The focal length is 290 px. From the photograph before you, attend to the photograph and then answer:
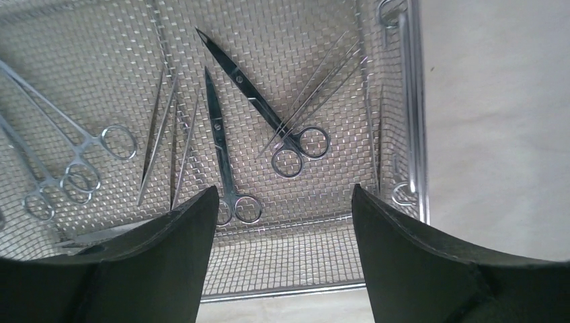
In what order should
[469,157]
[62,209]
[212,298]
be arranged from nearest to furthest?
[212,298] → [469,157] → [62,209]

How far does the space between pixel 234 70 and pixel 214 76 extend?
18mm

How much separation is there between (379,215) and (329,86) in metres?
0.15

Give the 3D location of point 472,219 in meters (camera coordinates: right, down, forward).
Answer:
(0.167, 0.052, 0.259)

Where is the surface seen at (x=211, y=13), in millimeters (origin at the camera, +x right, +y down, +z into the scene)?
(-58, -113, 219)

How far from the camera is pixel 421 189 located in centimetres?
18.6

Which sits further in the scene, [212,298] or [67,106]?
[67,106]

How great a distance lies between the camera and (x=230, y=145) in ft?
0.81

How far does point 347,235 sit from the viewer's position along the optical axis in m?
0.27

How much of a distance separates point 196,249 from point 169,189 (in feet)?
0.55

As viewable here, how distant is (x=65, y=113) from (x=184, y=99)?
0.347 feet

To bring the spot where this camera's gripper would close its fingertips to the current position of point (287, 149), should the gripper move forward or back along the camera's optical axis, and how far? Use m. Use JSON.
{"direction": "forward", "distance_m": 0.097}

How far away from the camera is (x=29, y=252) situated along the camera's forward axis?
11.35 inches

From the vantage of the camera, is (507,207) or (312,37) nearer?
(312,37)

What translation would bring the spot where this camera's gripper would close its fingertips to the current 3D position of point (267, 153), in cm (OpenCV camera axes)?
(-1.6, -2.4, 9.9)

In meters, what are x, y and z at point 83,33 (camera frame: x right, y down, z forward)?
(-0.162, -0.101, 0.227)

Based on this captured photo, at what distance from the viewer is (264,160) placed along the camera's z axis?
250 millimetres

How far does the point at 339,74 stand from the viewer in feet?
0.75

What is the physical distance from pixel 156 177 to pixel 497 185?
0.981 feet

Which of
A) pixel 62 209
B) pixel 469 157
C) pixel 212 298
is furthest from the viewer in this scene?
pixel 62 209

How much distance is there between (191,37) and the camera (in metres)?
0.23

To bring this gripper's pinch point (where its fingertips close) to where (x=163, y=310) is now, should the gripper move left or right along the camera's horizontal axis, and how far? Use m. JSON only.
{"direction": "left", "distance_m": 0.034}

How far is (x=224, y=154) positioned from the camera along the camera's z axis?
24.9 centimetres

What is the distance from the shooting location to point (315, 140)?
24.4 centimetres

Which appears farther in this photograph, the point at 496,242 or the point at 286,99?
the point at 496,242

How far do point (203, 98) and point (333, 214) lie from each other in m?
0.15

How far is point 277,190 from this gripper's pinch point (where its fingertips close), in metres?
0.11
